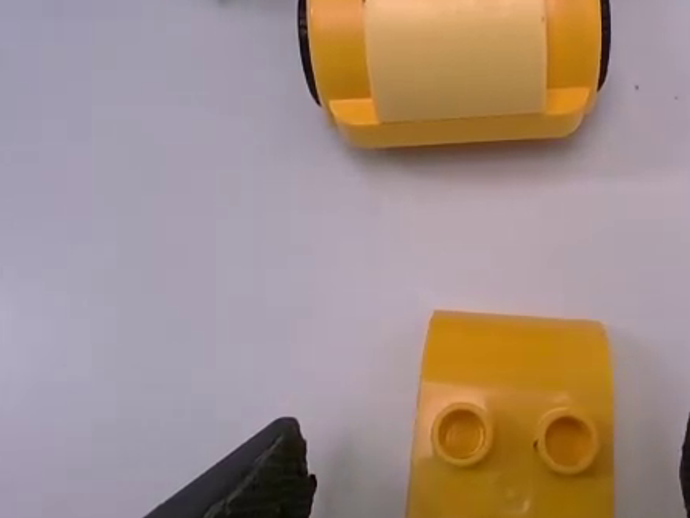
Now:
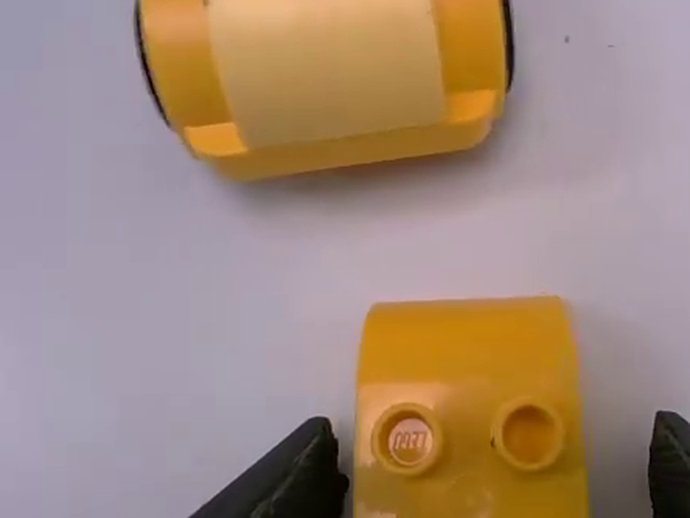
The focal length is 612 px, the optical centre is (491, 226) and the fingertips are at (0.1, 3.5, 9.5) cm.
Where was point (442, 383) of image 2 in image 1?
[495, 388]
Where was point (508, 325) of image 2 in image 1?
[556, 343]
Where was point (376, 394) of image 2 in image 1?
[437, 391]
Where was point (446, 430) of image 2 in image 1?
[496, 429]
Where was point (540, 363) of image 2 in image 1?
[583, 379]
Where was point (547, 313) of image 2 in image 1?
[590, 337]
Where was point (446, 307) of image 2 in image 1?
[501, 321]
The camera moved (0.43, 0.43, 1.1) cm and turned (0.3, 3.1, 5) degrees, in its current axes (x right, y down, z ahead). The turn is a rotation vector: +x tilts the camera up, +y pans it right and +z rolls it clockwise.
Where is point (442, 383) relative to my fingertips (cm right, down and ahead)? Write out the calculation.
Match in image 1: (495, 388)
Lens distortion: small
Without the rotation = (495, 388) rotated by (-0.3, -3.1, -5) degrees = (476, 392)
Disparity in x = 476 − 442 = 34 px
Pixels from centre = 476 − 491 = -15 px
Depth = (focal length × move right − pixels from centre × move ahead) ÷ disparity = (612 × 0.43 − (-15) × 1.1) ÷ 34 = (263.16 − (-16.5)) ÷ 34 = 279.66 ÷ 34 = 8.2 cm
Right of the camera = (x − centre x) × depth ÷ focal length = (442 − 491) × 8.2 ÷ 612 = -0.7 cm
Down from the camera = (y − centre y) × depth ÷ focal length = (383 − 226) × 8.2 ÷ 612 = 2.1 cm
From the fingertips = (right, down, depth) − fingertips = (-0.7, 2.1, 8.2) − (0.1, 3.5, 9.5) = (-0.8, -1.4, -1.3) cm
Is that point where the fingertips would close? maybe
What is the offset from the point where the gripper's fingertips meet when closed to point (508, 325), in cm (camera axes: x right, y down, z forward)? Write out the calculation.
Match in image 1: (556, 343)
Lens distortion: small
Without the rotation = (556, 343) rotated by (-0.3, -3.1, -5) degrees = (533, 341)
Disparity in x = 533 − 508 = 25 px
Pixels from centre = 533 − 491 = 42 px
Depth = (focal length × move right − pixels from centre × move ahead) ÷ disparity = (612 × 0.43 − 42 × 1.1) ÷ 25 = (263.16 − 46.2) ÷ 25 = 216.96 ÷ 25 = 8.7 cm
Right of the camera = (x − centre x) × depth ÷ focal length = (508 − 491) × 8.7 ÷ 612 = 0.2 cm
Down from the camera = (y − centre y) × depth ÷ focal length = (325 − 226) × 8.7 ÷ 612 = 1.4 cm
From the fingertips = (right, down, depth) − fingertips = (0.2, 1.4, 8.7) − (0.1, 3.5, 9.5) = (0.1, -2.1, -0.8) cm
Is that point where the fingertips would close? no
